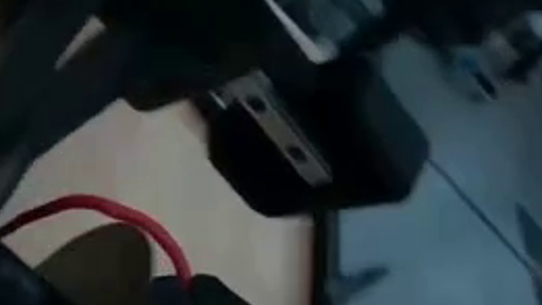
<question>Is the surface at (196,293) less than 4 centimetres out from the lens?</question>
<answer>nope</answer>
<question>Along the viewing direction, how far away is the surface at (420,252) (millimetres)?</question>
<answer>2962 millimetres</answer>
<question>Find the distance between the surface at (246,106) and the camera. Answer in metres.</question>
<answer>0.209 metres</answer>
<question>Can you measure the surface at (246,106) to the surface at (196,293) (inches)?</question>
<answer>4.7 inches</answer>
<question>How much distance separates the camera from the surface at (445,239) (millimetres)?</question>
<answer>3243 millimetres</answer>
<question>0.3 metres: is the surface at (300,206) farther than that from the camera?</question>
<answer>nope</answer>
